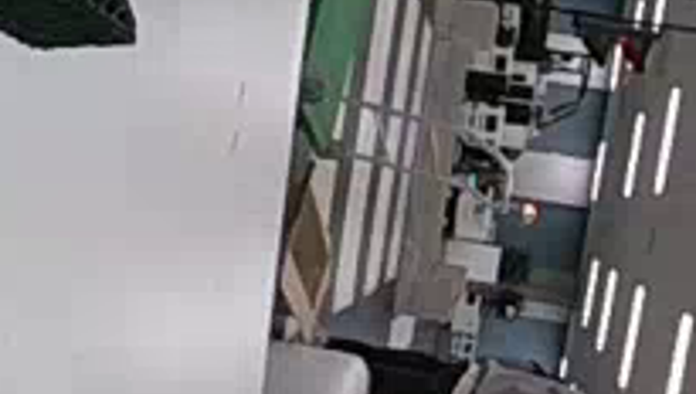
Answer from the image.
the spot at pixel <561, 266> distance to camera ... 25.6 feet.
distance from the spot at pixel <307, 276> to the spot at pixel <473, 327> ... 16.9 feet.
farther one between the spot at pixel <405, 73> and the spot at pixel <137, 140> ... The spot at pixel <405, 73>.
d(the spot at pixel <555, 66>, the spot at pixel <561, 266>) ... 7.4 feet.
